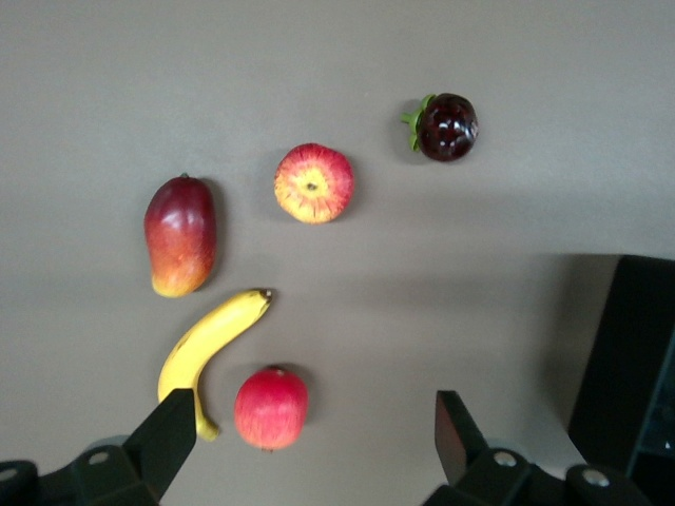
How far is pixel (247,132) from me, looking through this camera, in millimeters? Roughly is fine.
416 millimeters.
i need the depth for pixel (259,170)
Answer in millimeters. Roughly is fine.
423 millimeters from the camera.
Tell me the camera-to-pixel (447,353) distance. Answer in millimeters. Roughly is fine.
Around 456 millimeters.
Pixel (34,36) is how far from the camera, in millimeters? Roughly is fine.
402 millimeters or so.
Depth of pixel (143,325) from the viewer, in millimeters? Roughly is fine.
Looks like 455 millimeters.
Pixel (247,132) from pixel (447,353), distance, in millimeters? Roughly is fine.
Just about 321 millimeters.
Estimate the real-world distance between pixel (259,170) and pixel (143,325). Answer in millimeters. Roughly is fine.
~218 millimeters
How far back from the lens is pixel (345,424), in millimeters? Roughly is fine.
The depth is 473 millimeters.
